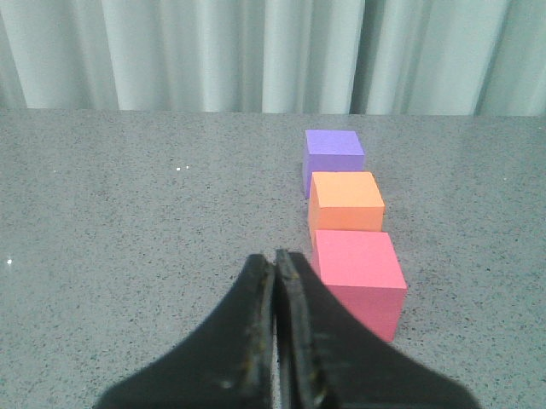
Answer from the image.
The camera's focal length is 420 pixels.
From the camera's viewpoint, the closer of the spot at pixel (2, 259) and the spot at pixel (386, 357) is the spot at pixel (386, 357).
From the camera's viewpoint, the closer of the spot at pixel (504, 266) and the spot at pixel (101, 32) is the spot at pixel (504, 266).
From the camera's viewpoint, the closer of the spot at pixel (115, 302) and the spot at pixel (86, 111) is the spot at pixel (115, 302).
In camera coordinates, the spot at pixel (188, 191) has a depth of 491 mm.
